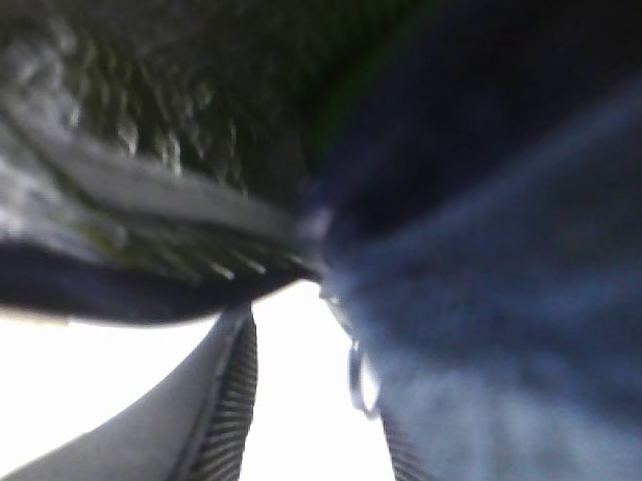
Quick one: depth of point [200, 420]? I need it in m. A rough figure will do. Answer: about 0.07 metres
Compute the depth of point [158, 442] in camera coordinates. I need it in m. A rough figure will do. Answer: about 0.07 metres
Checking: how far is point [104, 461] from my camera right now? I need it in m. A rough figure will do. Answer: about 0.06 metres
